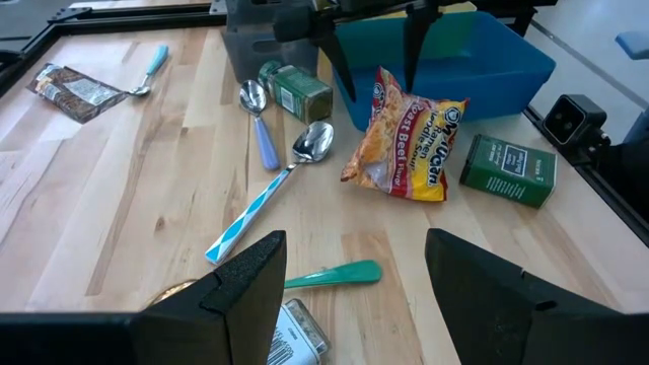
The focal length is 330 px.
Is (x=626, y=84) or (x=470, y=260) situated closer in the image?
(x=470, y=260)

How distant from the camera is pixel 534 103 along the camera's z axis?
436mm

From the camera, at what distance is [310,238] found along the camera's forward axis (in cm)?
30.2

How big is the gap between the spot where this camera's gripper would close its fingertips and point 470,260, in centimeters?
3.8

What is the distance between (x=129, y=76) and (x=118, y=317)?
582 millimetres

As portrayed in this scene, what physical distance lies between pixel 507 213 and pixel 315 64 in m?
0.332

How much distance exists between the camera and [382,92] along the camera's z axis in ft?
1.080

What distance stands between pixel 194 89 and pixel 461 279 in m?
0.487

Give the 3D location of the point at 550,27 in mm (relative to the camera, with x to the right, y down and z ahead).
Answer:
(1796, -1273, 2617)

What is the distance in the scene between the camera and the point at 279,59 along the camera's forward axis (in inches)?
18.04

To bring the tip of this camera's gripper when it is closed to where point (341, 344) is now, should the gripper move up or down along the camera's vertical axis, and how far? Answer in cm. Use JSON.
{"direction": "down", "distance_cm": 9.7}

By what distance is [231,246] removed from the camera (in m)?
0.289

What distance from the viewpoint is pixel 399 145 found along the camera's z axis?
0.310m

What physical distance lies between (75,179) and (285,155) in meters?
0.230

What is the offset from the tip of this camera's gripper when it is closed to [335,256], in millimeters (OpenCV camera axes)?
(-3, 43, 180)

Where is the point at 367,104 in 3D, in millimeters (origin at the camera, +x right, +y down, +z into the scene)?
(45, -91, 372)

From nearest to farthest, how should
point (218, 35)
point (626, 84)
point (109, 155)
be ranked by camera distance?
1. point (109, 155)
2. point (218, 35)
3. point (626, 84)

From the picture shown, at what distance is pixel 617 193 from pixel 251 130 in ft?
1.340

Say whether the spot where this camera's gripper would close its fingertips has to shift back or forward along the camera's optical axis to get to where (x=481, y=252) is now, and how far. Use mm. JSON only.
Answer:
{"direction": "back", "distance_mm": 24}

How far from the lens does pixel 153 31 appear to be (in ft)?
2.022

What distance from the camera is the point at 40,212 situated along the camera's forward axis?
32.6cm

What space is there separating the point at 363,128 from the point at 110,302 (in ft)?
1.009

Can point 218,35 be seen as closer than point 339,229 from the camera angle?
No

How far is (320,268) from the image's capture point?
0.925ft

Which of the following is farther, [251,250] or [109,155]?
[109,155]

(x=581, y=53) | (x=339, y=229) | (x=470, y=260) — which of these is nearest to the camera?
(x=470, y=260)

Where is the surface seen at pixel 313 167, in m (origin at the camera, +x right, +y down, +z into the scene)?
(-0.015, -0.020, 0.365)
